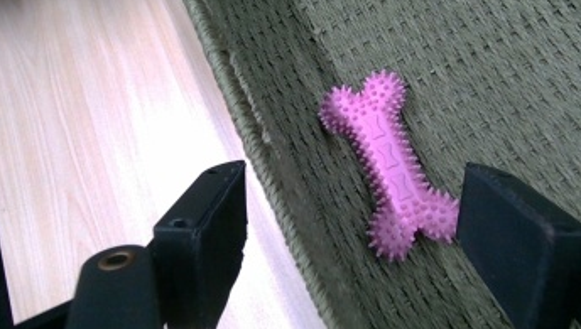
Question: What's the range from the camera to the pink bone toy @ <389, 164>?
a. 0.102 meters b. 0.471 meters c. 0.219 meters
Answer: c

Question: Depth of pixel <32, 73> from the viewer?
a. 0.356 meters b. 1.706 meters c. 0.779 meters d. 0.163 meters
Answer: a

Question: how far away is pixel <296, 86> from the camera in this shot
a. 0.436 meters b. 0.279 meters
Answer: b

Question: quick q: pixel <277, 326> under 0.1 meters from the cam?
a. Yes b. No
Answer: b

Question: Can you tell how far pixel <419, 204> is from the camera?
a. 0.081 meters b. 0.130 meters c. 0.338 meters d. 0.210 meters
Answer: d

Question: Measure the straight-line distance from the pink bone toy @ <389, 164> to pixel <455, 269>.
a. 0.128 meters b. 0.211 meters c. 0.047 meters d. 0.078 meters
Answer: d

Question: Need depth of pixel <455, 269> from the camera.
a. 0.069 meters b. 0.123 meters c. 0.398 meters d. 0.222 meters
Answer: d

